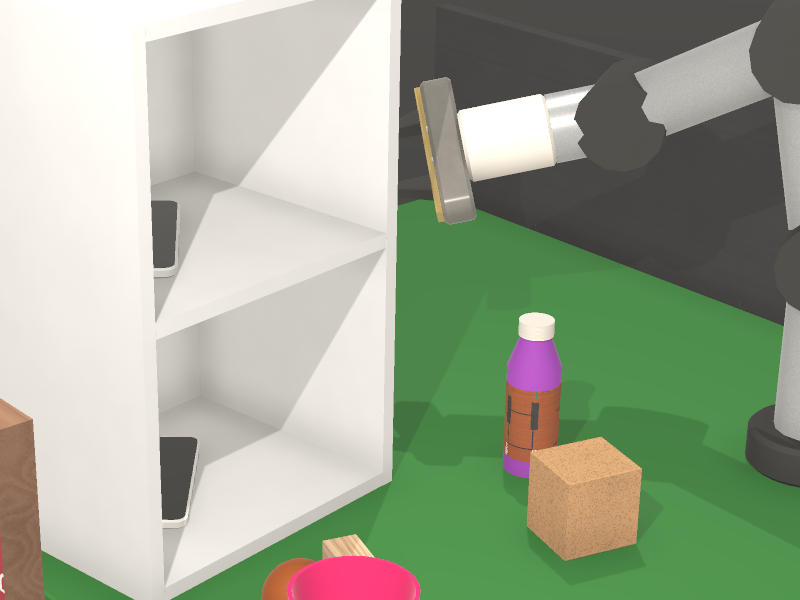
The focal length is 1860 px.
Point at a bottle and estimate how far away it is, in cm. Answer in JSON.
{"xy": [531, 393], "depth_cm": 155.8}
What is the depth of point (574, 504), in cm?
144.5
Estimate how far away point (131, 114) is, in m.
1.241
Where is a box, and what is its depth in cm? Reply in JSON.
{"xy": [583, 498], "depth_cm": 144.7}
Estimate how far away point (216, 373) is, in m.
1.673
